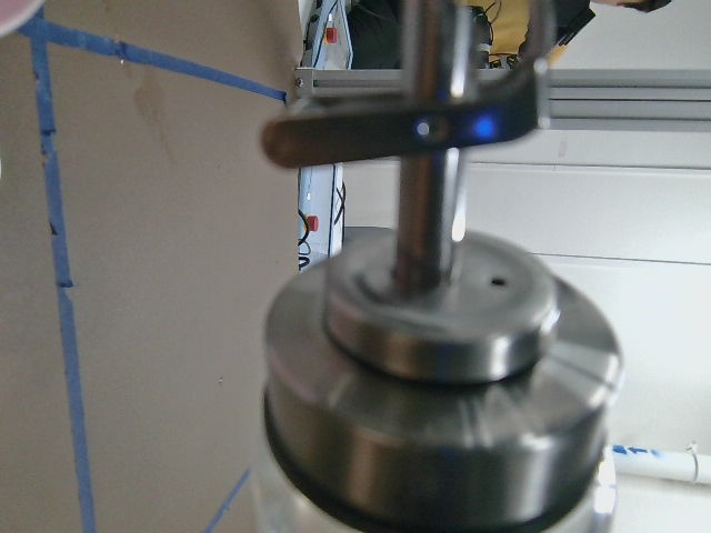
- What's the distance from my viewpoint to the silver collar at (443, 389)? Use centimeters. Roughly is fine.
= 10
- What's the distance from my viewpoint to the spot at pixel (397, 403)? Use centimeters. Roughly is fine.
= 10
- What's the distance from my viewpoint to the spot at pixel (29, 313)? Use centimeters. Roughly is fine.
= 25
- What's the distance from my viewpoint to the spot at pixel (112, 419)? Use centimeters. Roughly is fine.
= 32
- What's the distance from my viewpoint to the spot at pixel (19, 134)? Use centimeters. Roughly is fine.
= 24
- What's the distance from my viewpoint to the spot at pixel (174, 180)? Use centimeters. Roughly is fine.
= 37
